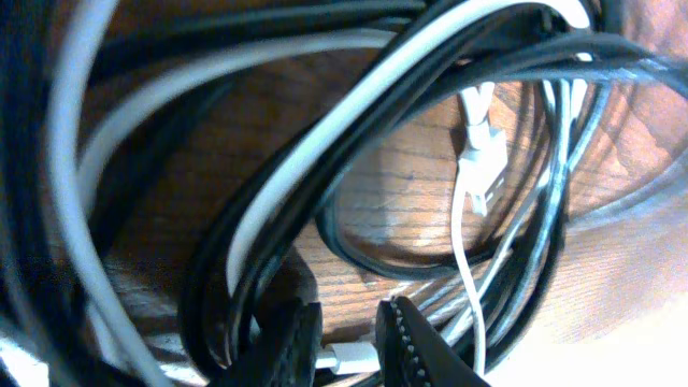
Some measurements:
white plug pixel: x=348, y=358
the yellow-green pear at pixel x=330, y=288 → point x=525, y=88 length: not in frame
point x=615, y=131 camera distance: 15 centimeters
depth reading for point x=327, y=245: 9 centimeters
